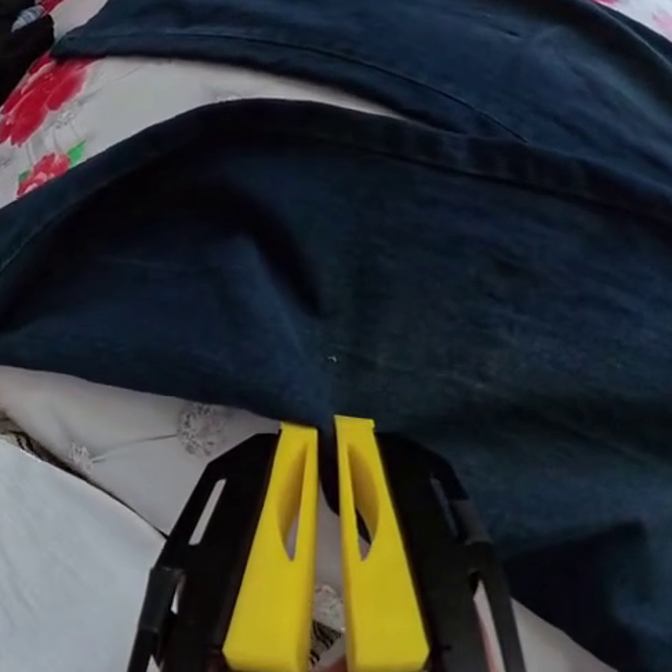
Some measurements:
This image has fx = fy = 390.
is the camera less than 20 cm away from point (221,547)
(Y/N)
Y.
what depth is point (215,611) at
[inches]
About 2.2 in from the camera.
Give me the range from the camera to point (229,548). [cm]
Point (229,548) sits about 7.0 cm away.
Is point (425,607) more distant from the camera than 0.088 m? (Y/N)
N.
